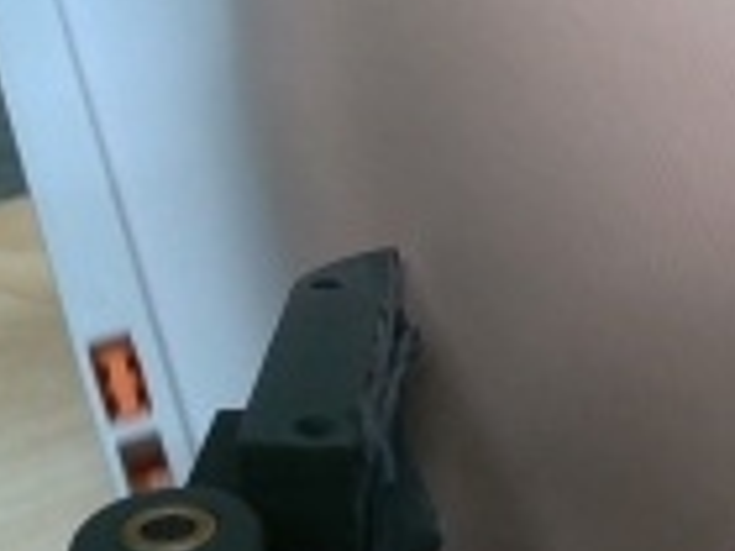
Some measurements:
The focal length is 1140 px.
Query: Between the spot at x=7, y=364 and the spot at x=49, y=118, what's closest to the camera? Reply in plain English.
Result: Pretty sure it's the spot at x=49, y=118.
Query: Between the spot at x=343, y=532 and the spot at x=60, y=244, what's closest to the camera? Reply in plain English.
Result: Pretty sure it's the spot at x=343, y=532.
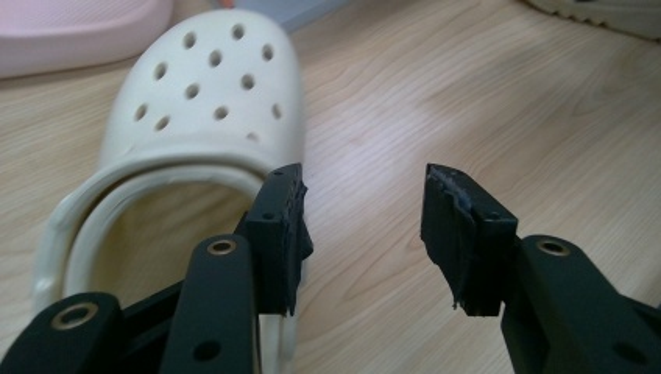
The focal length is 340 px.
Query: Between the spot at x=440, y=290 and the spot at x=301, y=67, what's closest to the camera? Reply in plain English.
Result: Pretty sure it's the spot at x=440, y=290.
Query: Between the spot at x=198, y=36 and the spot at x=449, y=44, what's closest to the camera? Reply in plain English.
Result: Pretty sure it's the spot at x=198, y=36.
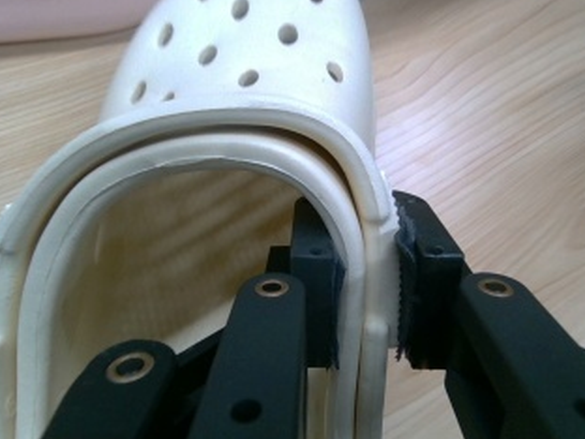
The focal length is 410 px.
Query: Between the spot at x=486, y=314 and the spot at x=398, y=394, what's closest to the camera? Reply in plain English.
Result: Pretty sure it's the spot at x=486, y=314.
Query: Between the spot at x=285, y=132 and the spot at x=458, y=137, what's closest to the camera? Reply in plain English.
Result: Pretty sure it's the spot at x=285, y=132.
